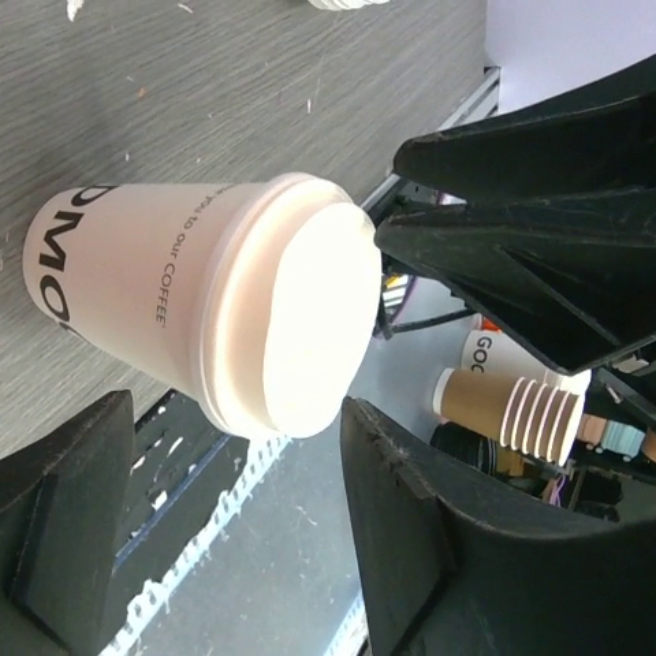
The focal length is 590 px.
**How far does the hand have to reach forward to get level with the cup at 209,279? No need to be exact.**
Approximately 4 centimetres

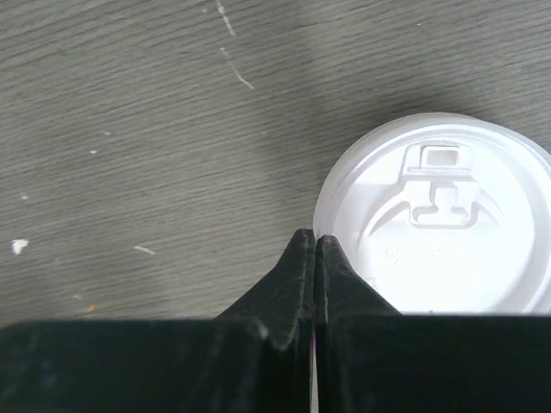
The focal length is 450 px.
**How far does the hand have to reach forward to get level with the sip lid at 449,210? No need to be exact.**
Approximately 2 centimetres

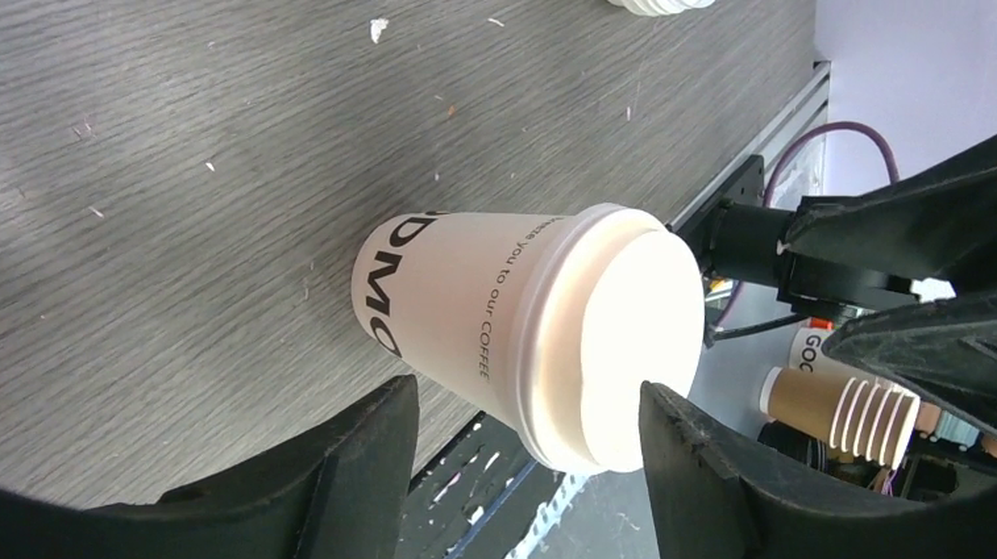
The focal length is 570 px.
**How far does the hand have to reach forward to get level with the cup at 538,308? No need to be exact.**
Approximately 2 centimetres

